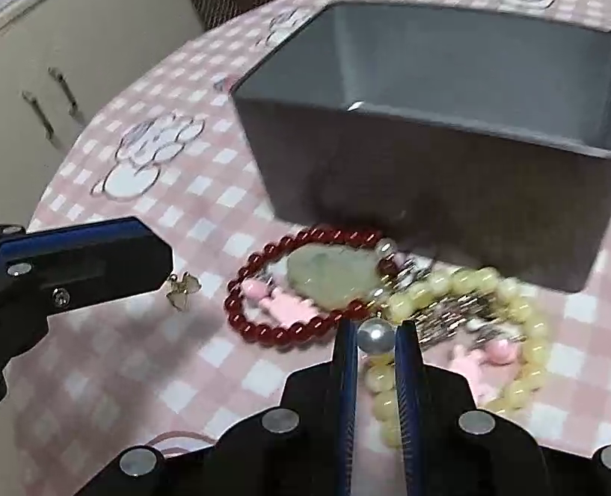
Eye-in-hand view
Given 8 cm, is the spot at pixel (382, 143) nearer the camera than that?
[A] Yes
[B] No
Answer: B
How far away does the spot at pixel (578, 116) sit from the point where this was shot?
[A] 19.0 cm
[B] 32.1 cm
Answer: A
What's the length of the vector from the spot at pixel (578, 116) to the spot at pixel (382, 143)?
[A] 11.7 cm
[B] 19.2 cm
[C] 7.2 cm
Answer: A
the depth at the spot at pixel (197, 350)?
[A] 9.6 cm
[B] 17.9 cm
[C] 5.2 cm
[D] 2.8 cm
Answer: B
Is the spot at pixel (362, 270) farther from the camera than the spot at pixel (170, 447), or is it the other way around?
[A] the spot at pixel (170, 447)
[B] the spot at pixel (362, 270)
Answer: B
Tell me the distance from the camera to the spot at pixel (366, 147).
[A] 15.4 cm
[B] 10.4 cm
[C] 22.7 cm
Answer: A
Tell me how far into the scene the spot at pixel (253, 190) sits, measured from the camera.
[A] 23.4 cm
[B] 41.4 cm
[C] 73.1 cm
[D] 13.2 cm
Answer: A
